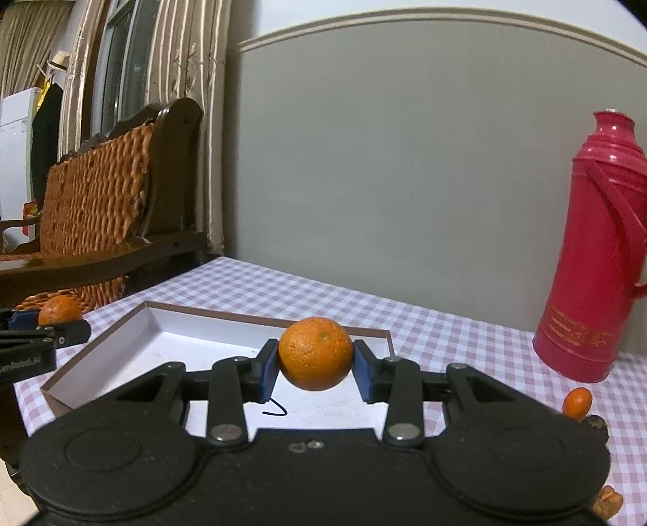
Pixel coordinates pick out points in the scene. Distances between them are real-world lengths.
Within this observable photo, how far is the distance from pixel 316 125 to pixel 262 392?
0.573m

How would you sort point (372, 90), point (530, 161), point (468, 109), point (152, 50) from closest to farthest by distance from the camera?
1. point (530, 161)
2. point (468, 109)
3. point (372, 90)
4. point (152, 50)

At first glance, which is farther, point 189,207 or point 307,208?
point 189,207

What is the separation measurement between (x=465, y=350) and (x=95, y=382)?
47.1 centimetres

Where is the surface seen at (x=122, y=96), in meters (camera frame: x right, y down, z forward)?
(-0.968, -0.886, 1.076)

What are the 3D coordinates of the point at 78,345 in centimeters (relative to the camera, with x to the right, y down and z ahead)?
(-33.2, 9.9, 31.5)

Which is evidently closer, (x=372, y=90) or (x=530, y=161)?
(x=530, y=161)

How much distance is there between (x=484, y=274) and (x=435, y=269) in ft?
0.297

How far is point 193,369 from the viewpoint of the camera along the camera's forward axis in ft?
1.032

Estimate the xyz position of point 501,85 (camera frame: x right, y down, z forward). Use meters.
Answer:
(0.308, -0.313, 0.357)

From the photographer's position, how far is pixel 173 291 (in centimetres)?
51.3

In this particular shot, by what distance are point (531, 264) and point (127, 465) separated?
55.2 centimetres

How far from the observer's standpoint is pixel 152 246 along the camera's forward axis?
56.1 centimetres

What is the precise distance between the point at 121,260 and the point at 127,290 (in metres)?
0.131

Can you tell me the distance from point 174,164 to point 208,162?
0.268 ft

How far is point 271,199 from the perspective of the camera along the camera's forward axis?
0.661 meters

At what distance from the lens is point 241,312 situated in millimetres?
459

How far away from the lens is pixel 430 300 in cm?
53.2

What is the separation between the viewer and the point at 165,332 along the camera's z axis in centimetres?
37.9

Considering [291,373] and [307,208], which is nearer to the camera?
[291,373]

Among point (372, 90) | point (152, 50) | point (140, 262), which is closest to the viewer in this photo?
point (372, 90)

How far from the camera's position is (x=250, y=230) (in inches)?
28.36

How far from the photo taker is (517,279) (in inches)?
17.15
